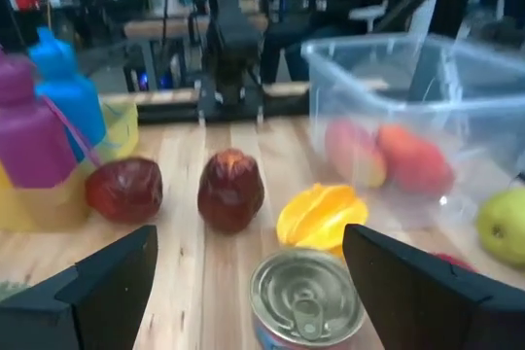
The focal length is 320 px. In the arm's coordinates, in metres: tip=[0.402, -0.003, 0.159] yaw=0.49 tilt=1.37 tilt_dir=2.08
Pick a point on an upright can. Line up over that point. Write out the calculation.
Upright can: pixel (308, 297)
Going straight down, the gripper lands: below the picture
Gap right in the picture ≈ 0.040 m
Gap up in the picture ≈ 0.068 m
Picture right, in the arm's axes = (cos(yaw), sin(yaw)) = (cos(0.49), sin(0.49)) = (0.882, 0.471)
Picture up, in the arm's axes = (-sin(yaw), cos(yaw)) = (-0.471, 0.882)
Move = gap right × picture right + gap up × picture up = 0.040 × (0.882, 0.471) + 0.068 × (-0.471, 0.882) = (0.003, 0.079) m
New position = tip + move = (0.402, -0.003) + (0.003, 0.079) = (0.405, 0.076) m
Length of the move = √(0.003² + 0.079²) = 0.079 m
Already lined up (within 0.02 m)? 0.079 ≥ 0.02, so no
